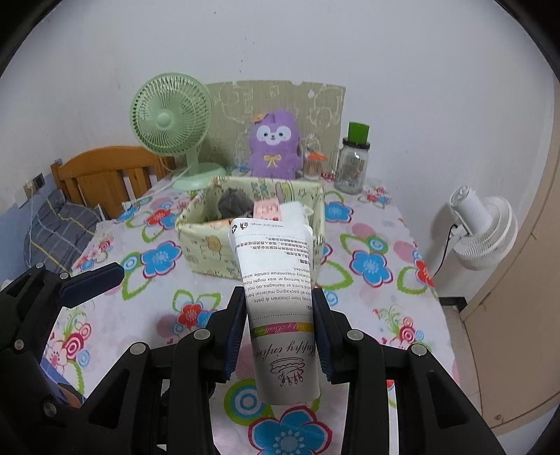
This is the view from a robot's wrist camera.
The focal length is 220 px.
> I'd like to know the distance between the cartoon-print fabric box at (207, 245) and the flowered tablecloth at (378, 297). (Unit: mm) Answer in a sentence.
A string stretched from the cartoon-print fabric box at (207, 245) to the flowered tablecloth at (378, 297) would measure 259mm.
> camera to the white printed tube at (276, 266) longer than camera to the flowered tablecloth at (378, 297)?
no
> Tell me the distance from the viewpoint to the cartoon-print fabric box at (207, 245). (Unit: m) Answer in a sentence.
The z-distance from the camera to the cartoon-print fabric box at (207, 245) is 0.269m.
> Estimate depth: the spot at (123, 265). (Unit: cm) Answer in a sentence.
The z-distance from the camera to the spot at (123, 265) is 32.8cm.
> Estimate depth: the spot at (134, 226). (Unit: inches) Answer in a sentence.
The range from the camera to the spot at (134, 226) is 16.6in.
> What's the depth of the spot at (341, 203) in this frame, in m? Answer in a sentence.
The spot at (341, 203) has a depth from the camera of 0.503m.
